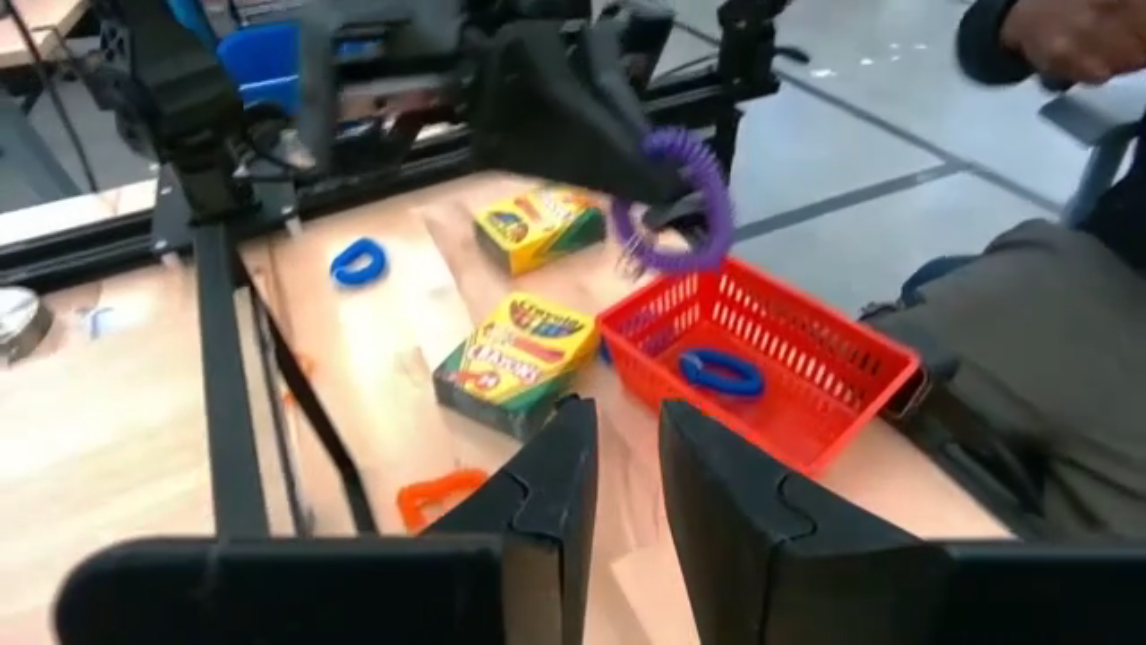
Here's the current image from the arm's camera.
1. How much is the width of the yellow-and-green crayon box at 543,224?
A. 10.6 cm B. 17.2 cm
A
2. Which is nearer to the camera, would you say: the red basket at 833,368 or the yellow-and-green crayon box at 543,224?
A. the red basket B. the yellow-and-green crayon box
A
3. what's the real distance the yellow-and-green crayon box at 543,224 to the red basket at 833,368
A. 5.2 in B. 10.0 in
B
